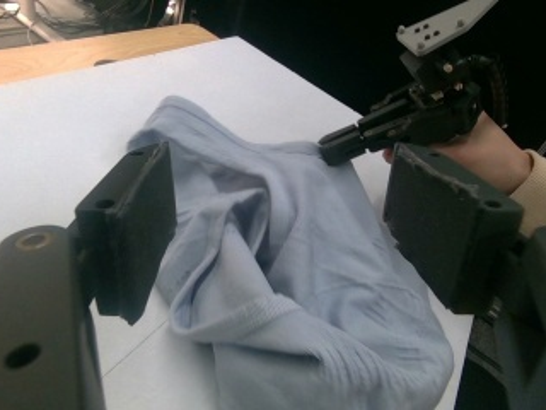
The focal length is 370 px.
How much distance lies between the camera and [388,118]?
1.184ft

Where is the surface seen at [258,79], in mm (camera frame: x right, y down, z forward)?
(-23, -191, 562)

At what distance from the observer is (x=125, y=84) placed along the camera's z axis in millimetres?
437

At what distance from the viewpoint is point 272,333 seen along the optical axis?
200 millimetres

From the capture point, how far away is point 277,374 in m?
0.20

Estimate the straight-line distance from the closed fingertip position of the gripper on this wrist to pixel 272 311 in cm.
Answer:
11.3

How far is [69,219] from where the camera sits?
28.1 centimetres

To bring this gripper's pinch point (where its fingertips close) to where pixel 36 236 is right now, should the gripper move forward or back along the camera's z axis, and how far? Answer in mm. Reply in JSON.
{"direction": "back", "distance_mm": 36}

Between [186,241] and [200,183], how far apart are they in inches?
2.67

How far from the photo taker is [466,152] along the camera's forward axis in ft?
1.08

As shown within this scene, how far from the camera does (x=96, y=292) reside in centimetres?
8.0

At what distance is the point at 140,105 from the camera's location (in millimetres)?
419

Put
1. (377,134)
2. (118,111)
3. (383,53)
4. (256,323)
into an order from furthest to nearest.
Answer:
(383,53) > (118,111) > (377,134) > (256,323)

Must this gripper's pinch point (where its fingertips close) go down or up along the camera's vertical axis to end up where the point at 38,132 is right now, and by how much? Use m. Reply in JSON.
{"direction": "up", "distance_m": 0.063}

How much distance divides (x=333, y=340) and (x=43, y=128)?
322mm

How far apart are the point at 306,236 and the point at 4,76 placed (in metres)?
0.39

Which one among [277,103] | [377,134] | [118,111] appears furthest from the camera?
[277,103]

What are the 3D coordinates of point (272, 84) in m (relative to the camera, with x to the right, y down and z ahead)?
(-0.002, -0.183, 0.564)

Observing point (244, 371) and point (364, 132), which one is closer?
point (244, 371)

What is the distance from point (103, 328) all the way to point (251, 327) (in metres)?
0.10

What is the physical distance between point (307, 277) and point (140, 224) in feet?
0.65

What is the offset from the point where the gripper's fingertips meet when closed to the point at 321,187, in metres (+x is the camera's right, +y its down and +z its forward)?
(0.043, -0.011, 0.223)

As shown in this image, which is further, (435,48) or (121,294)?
(435,48)

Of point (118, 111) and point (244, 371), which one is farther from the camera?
point (118, 111)

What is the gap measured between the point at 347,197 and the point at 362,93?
1081mm

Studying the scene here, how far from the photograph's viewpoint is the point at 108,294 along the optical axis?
81mm

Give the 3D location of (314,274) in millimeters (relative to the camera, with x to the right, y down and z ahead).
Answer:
(31, 51, 275)
